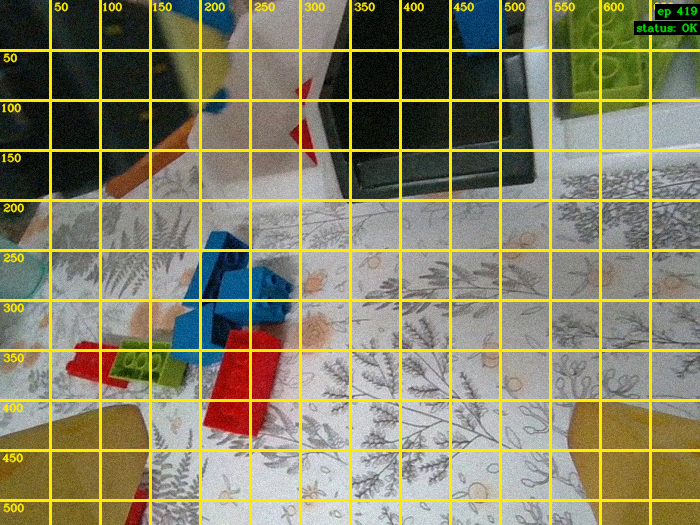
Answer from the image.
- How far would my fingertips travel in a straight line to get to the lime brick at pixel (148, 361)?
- 28.6 centimeters
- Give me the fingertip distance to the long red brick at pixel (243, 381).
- 19.8 centimeters
